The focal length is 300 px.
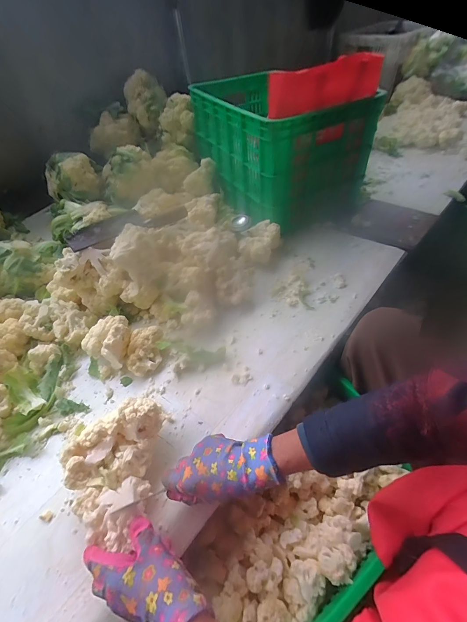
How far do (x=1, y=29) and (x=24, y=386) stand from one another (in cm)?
96.9

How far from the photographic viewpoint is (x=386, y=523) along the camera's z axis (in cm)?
42.9

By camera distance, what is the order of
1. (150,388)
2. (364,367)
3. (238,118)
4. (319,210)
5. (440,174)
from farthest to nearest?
(440,174) > (319,210) > (238,118) > (150,388) > (364,367)

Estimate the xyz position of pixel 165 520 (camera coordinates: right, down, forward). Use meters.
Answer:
(-0.095, 0.293, 0.421)

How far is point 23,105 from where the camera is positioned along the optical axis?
0.98 metres

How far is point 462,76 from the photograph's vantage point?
1.40 meters

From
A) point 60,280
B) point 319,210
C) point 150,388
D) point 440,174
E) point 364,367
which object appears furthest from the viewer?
point 440,174

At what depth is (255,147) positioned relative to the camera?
73.6 centimetres

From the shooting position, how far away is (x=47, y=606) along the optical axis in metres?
0.37

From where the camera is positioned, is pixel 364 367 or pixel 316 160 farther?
pixel 316 160

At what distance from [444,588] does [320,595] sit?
0.20 m

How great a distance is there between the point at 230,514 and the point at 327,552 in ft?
0.50

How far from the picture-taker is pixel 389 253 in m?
0.76

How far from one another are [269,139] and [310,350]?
0.48m

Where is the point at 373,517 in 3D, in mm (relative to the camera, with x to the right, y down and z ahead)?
(207, 305, 446)

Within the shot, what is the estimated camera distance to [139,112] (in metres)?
1.02

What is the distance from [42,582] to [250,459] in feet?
1.02

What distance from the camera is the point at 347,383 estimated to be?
2.000ft

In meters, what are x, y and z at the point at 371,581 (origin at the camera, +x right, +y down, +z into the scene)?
(0.184, 0.360, 0.402)

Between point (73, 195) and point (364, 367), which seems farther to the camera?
point (73, 195)

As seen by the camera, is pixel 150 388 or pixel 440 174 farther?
pixel 440 174

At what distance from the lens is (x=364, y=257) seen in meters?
0.76

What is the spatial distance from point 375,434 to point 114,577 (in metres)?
0.32
